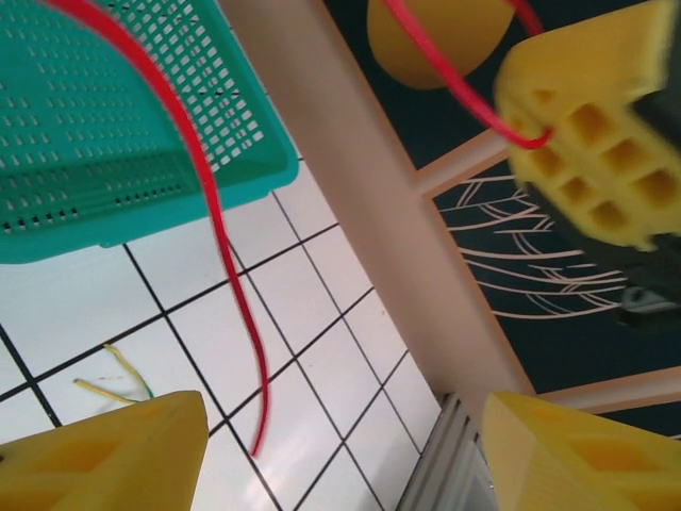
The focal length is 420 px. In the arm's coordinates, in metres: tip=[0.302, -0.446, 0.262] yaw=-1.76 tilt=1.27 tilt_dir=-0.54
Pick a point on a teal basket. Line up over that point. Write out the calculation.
Teal basket: at (98, 170)
Going straight down, the gripper lands at: (2, 504)
Gap right in the image ≈ -0.034 m, ignoring height (the point only appears right of the landing spot because of the viewpoint)
Gap up in the image ≈ 0.231 m
Image right, in the arm's axes = (cos(yaw), sin(yaw)) = (cos(-1.76), sin(-1.76)) = (-0.188, -0.982)
Image up, in the arm's axes = (-sin(yaw), cos(yaw)) = (0.982, -0.188)
Move = gap right × image right + gap up × image up = -0.034 × (-0.188, -0.982) + 0.231 × (0.982, -0.188) = (0.233, -0.010) m
Goal = tip + move = (0.302, -0.446) + (0.233, -0.010) = (0.535, -0.456) m
Distance to move = √(0.233² + (-0.010)²) = 0.233 m
Lined up before moving (within 0.02 m)? 0.233 ≥ 0.02, so no
